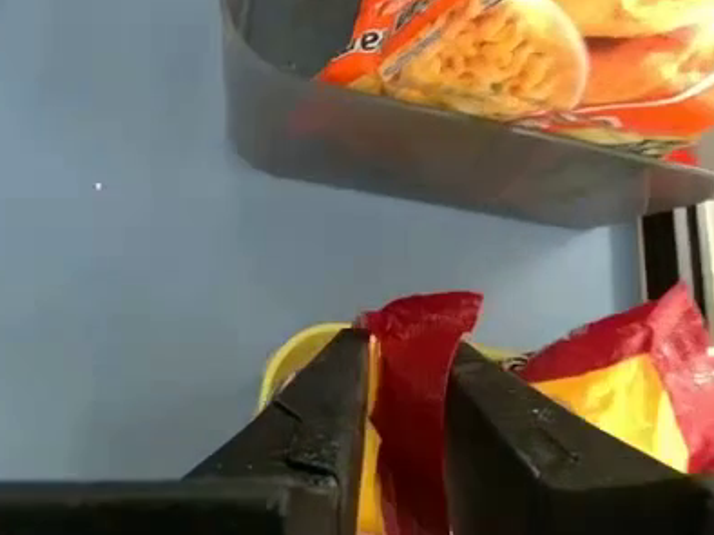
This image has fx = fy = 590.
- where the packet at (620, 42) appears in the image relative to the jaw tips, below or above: above
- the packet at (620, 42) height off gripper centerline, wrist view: 55 mm up
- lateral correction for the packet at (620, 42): 41 mm to the right
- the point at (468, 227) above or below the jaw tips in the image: above
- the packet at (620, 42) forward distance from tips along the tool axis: 24 mm
